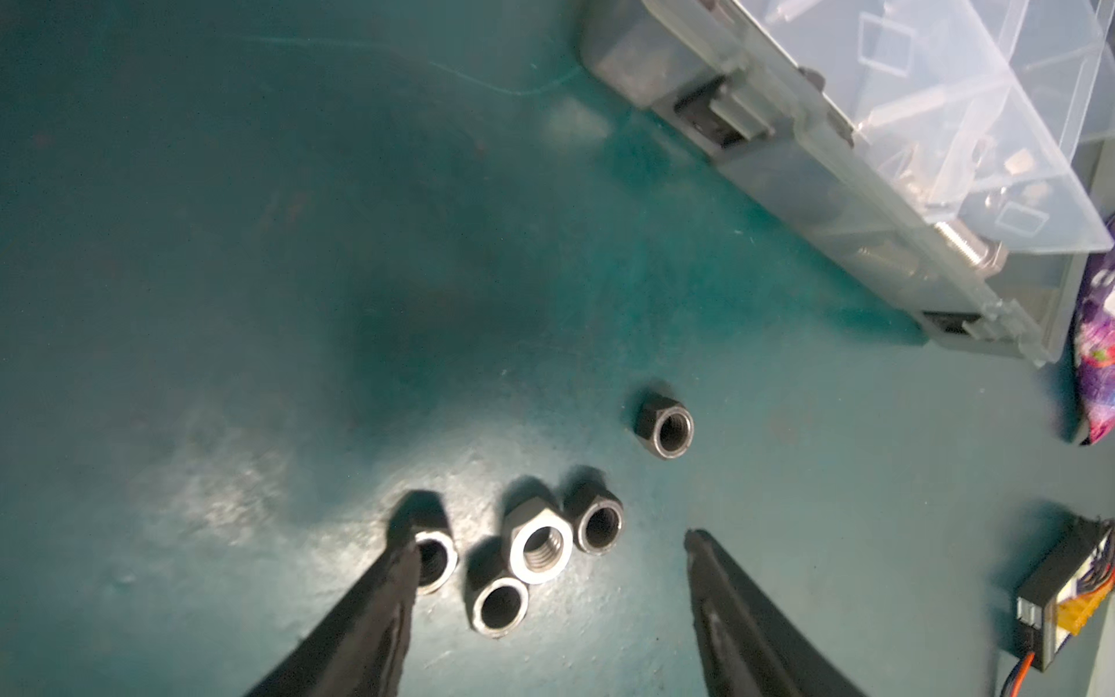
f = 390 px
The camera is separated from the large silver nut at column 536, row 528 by 0.14 metres.
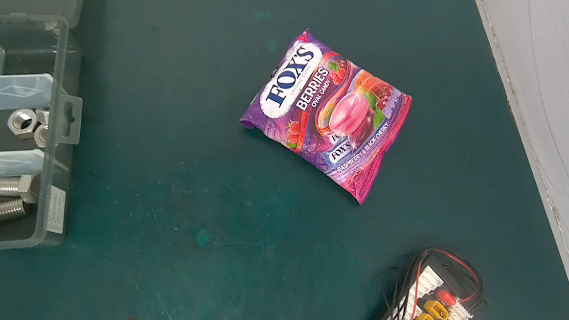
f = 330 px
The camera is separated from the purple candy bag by 0.34 metres.
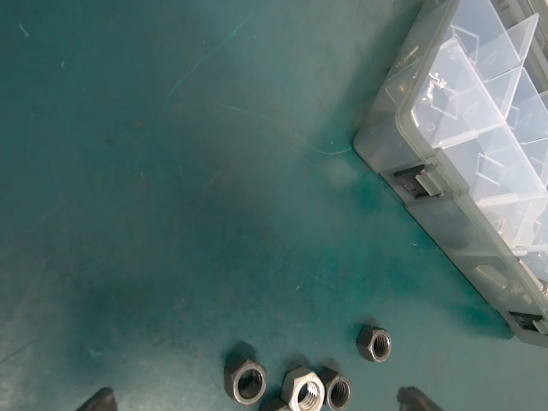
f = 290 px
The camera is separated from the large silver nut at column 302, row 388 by 0.18 metres.
